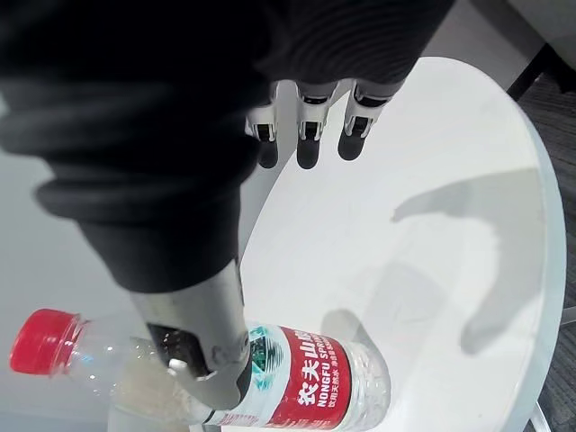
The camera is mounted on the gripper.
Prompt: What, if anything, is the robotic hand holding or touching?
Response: Nothing clearly visible; its thumb overlaps a bottle

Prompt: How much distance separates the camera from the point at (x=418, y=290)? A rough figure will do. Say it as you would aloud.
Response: Twenty centimetres

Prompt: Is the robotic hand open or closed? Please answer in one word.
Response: Open

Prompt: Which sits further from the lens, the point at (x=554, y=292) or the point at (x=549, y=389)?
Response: The point at (x=549, y=389)

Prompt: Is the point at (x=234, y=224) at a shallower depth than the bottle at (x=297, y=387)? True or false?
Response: True

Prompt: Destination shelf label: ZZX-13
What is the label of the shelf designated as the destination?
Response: ZZX-13

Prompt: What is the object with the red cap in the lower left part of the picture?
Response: It is a clear plastic water bottle with a red and white label.

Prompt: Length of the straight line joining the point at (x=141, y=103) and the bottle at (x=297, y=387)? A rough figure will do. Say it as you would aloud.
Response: Seventeen centimetres

